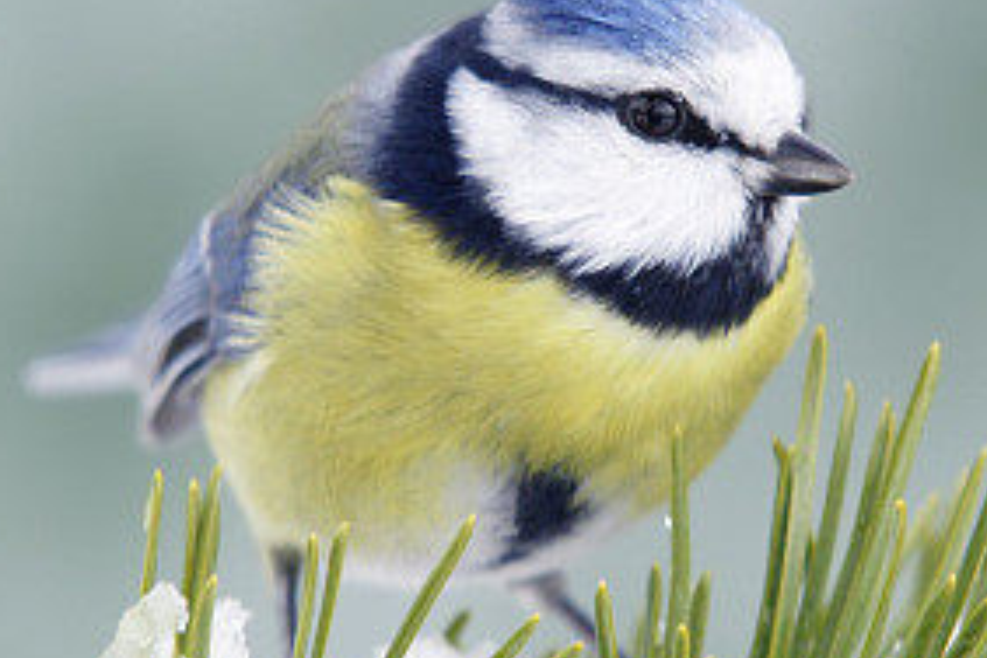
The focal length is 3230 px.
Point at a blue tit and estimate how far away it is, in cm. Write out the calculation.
Position in the image: (495, 285)
Edge pixels: (222, 460), (803, 82)
Span in the image = sqrt((803 - 222)^2 + (460 - 82)^2) = 693 px
True span ≈ 5.8 cm
Distance = focal length * true span / span in the image = 3230 * 5.8 / 693 = 27.0 cm
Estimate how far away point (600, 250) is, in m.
0.269
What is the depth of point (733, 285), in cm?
26.7
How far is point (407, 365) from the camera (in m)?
0.267
